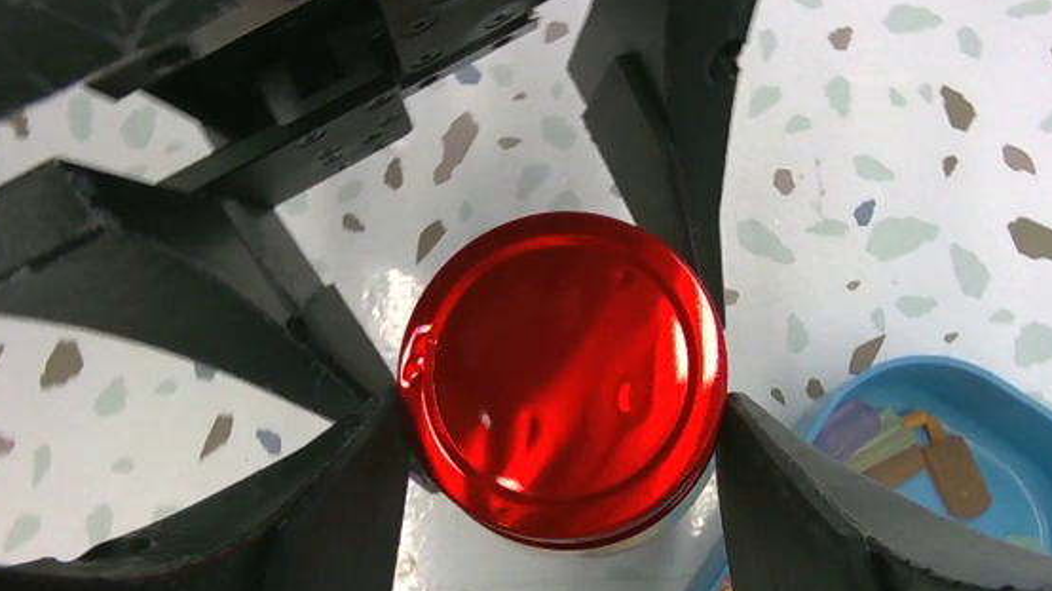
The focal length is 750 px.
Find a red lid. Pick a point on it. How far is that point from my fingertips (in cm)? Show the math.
Where the fingertips would meet: at (562, 411), depth ≈ 14.9 cm
Red lid: at (564, 362), depth ≈ 13.8 cm
Ahead = object depth - fingertip depth = 13.8 - 14.9 = -1.1 cm
Right of the fingertips ≈ 0.1 cm
Down from the fingertips ≈ -1.0 cm
Straight-line distance = √(ahead² + right² + down²) = √((-1.1)² + 0.1² + (-1.0)²) = 1.5 cm
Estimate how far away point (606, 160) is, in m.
0.186
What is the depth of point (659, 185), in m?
0.156
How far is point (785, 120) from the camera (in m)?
0.288
